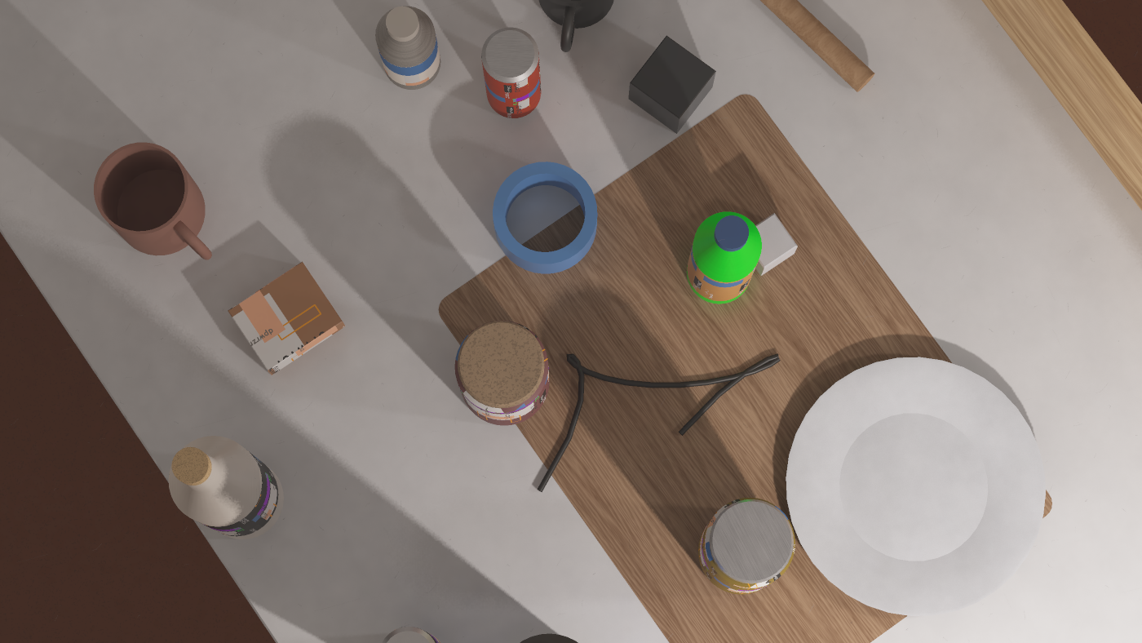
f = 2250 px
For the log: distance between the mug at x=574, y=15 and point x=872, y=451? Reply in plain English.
The estimated distance from point x=872, y=451 to the mug at x=574, y=15 is 0.50 metres.
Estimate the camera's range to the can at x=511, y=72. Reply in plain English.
In this image, the depth of the can at x=511, y=72 is roughly 2.06 metres.
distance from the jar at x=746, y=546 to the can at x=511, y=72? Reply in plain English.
The Euclidean distance from the jar at x=746, y=546 to the can at x=511, y=72 measures 0.48 metres.
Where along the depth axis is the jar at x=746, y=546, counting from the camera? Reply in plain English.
The range from the camera to the jar at x=746, y=546 is 1.98 metres.
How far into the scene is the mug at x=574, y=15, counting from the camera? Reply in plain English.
Measured from the camera, the mug at x=574, y=15 is 2.17 metres away.
